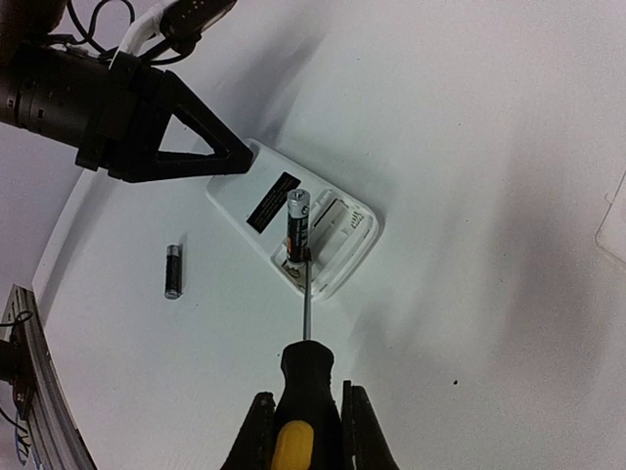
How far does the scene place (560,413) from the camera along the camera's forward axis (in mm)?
90

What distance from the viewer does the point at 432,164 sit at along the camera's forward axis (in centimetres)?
16.5

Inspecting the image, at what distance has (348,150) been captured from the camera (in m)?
0.20

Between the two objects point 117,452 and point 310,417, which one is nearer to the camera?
point 310,417

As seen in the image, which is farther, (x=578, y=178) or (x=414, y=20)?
(x=414, y=20)

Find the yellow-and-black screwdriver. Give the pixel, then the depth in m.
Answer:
[305, 393], 0.086 m

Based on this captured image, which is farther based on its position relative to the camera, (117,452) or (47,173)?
(47,173)

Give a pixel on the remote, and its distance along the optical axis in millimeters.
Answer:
[256, 174], 209 millimeters

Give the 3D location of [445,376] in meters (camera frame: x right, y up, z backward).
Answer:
(0.057, -0.058, -0.122)

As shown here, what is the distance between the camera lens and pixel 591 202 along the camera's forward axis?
113 mm

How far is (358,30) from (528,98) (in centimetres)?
16.3

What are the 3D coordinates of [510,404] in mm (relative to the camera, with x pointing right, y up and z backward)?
(80, -66, -103)

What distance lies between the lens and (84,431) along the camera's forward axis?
239mm

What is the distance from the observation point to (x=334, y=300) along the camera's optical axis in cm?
16.5

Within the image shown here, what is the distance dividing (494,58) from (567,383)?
185mm

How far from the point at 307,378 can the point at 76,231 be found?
1.593 feet

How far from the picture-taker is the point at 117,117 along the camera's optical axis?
15.0 centimetres

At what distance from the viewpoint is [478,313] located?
12.6cm

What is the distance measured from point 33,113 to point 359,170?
7.82 inches
